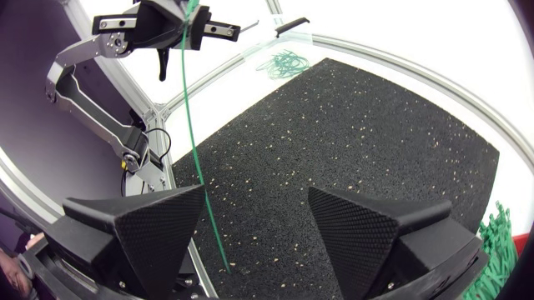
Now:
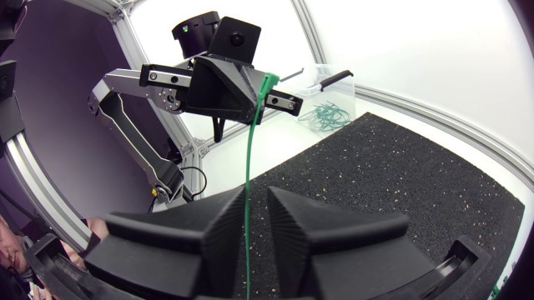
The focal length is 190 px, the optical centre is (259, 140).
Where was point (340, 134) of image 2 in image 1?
[300, 79]
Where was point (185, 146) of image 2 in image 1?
[147, 112]
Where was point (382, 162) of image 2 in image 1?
[344, 102]
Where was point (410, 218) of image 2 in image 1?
[380, 153]
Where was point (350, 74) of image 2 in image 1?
[307, 21]
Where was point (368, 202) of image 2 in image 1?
[334, 139]
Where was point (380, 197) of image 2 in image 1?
[345, 134]
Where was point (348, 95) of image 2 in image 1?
[306, 43]
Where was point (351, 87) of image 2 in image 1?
[308, 35]
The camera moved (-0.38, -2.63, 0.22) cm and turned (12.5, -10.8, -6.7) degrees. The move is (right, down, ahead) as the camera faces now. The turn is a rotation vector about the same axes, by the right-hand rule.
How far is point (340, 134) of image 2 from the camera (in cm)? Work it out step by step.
Same point in image 1: (300, 79)
Lens distortion: too large to triangulate
Estimated depth: about 51.9 cm
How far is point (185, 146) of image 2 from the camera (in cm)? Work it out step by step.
Same point in image 1: (147, 112)
Lens distortion: too large to triangulate
Estimated depth: about 78.6 cm
